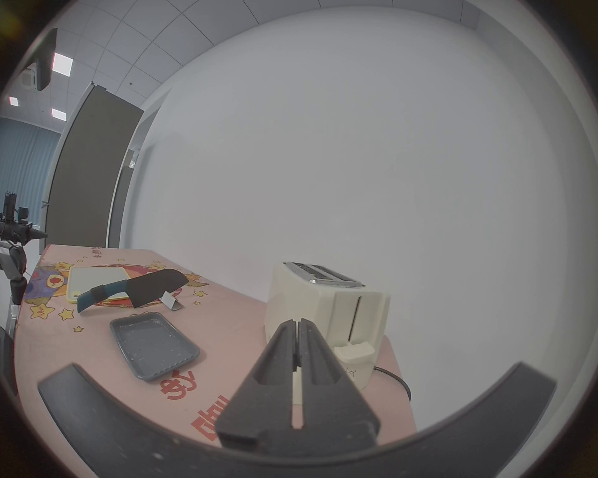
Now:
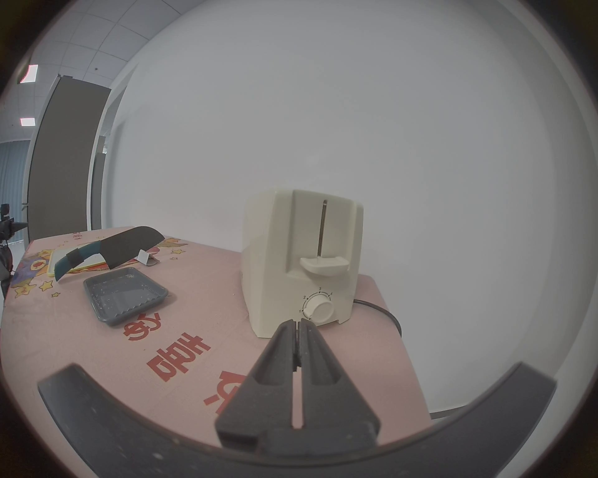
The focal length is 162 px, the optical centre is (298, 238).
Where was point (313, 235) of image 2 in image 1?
[347, 326]
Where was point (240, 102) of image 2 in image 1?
[270, 152]
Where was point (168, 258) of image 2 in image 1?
[191, 301]
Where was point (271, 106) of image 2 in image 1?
[301, 161]
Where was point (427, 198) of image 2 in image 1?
[446, 262]
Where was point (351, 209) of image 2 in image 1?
[380, 300]
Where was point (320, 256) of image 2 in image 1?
[349, 342]
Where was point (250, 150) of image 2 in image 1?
[279, 204]
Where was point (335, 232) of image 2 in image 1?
[365, 320]
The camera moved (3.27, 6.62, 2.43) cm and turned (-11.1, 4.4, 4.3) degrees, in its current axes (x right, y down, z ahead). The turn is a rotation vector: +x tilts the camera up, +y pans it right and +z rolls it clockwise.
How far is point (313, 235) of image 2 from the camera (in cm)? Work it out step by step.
Same point in image 1: (347, 326)
Lens distortion: too large to triangulate
Depth by eye: about 16.5 cm
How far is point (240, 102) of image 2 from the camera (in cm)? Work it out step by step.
Same point in image 1: (270, 152)
Lens distortion: too large to triangulate
Depth by eye: about 41.8 cm
